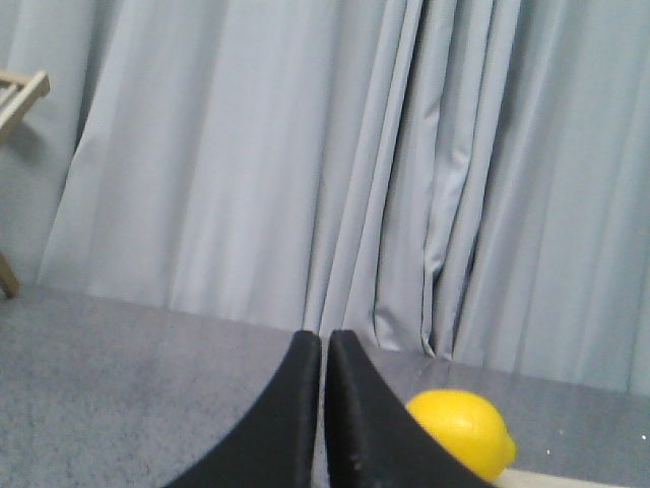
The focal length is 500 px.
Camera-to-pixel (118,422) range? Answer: About 0.411 m.
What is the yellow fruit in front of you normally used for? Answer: Flavouring food and drinks
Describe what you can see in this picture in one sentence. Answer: A yellow lemon sits near the lower right, beyond dark gripper fingers, with a dark grey surface and light grey curtains behind it.
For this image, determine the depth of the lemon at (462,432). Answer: It's about 0.365 m away.
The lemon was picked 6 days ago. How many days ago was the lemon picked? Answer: The lemon was picked 6 days ago.
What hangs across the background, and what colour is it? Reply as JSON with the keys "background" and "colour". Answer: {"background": "curtain", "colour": "light grey"}
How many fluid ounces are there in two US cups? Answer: There are 16 US fluid ounces in two US cups.
